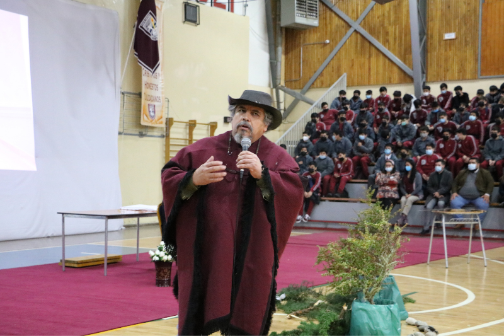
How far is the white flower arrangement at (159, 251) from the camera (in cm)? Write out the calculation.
Opposite edges: (160, 241), (172, 262)
Actual span: about 22.9 cm
Apparent span = sqrt((172 - 160)^2 + (262 - 241)^2) = 24 px
Focal length: about 550 px
Depth = focal length * actual span / apparent span = 550 * 22.9 / 24 = 524.8 cm
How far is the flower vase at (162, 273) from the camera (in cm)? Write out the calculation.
Opposite edges: (162, 261), (162, 286)
Actual span: about 24.6 cm
Apparent span = 286 - 261 = 25 px
Depth = focal length * actual span / apparent span = 550 * 24.6 / 25 = 541.2 cm
